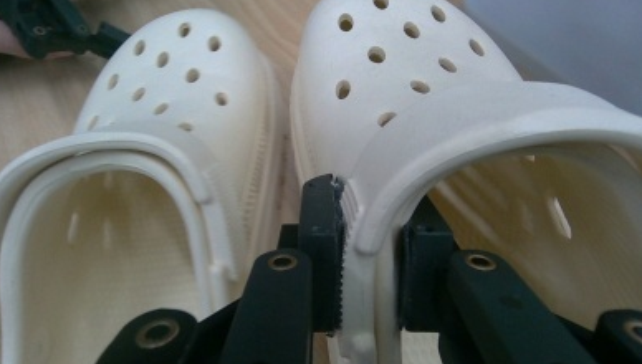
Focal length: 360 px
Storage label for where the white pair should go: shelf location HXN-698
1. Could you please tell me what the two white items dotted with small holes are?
a pair of clogs
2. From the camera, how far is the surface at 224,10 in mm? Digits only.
286
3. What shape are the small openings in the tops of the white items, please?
round or oval
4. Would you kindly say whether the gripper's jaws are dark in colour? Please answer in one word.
Yes
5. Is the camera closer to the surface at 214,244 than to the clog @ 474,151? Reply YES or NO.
NO.
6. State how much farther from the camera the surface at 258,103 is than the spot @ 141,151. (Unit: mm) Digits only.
69
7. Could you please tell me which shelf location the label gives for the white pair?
The label gives shelf location HXN-698.
